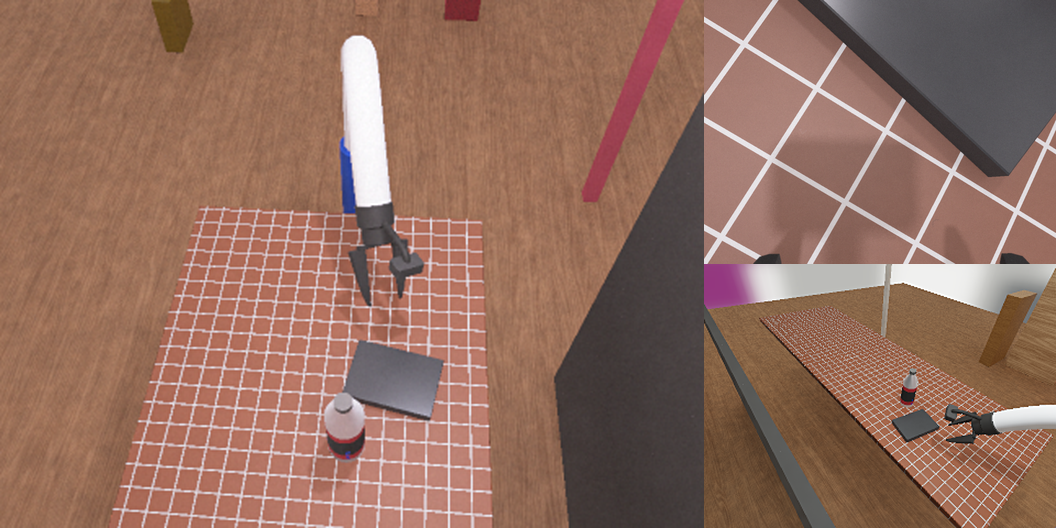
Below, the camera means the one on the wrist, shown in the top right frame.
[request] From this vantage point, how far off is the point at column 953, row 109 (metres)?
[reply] Around 0.175 m
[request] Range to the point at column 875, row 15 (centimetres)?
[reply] Around 17.3 cm
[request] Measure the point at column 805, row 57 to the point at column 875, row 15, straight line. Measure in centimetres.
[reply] Around 4.0 cm
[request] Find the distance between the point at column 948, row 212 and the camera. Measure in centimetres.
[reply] Around 18.9 cm
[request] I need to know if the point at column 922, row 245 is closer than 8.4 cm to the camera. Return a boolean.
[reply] False
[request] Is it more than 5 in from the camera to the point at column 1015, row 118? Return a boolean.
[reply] True
